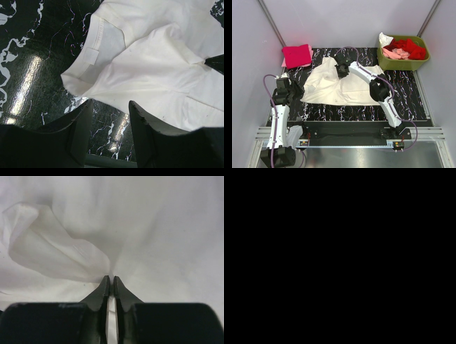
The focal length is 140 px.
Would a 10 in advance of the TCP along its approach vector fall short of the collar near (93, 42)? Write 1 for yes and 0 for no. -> 0
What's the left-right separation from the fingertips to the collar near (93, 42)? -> Left by 1.5 in.
